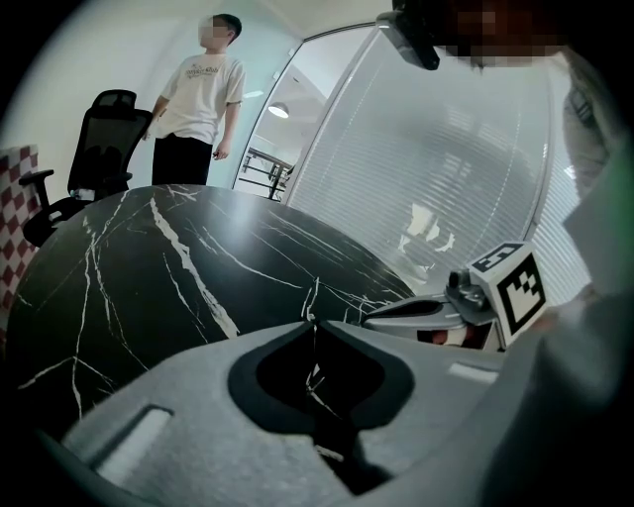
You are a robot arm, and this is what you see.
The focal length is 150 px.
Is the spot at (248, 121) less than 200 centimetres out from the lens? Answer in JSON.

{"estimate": true}

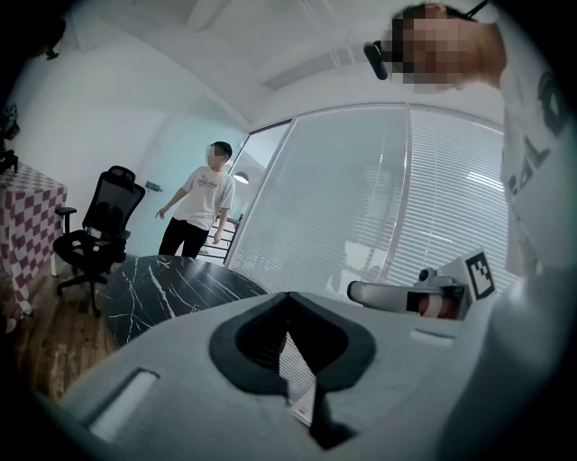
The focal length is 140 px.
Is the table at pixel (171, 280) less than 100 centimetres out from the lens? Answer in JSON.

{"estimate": true}

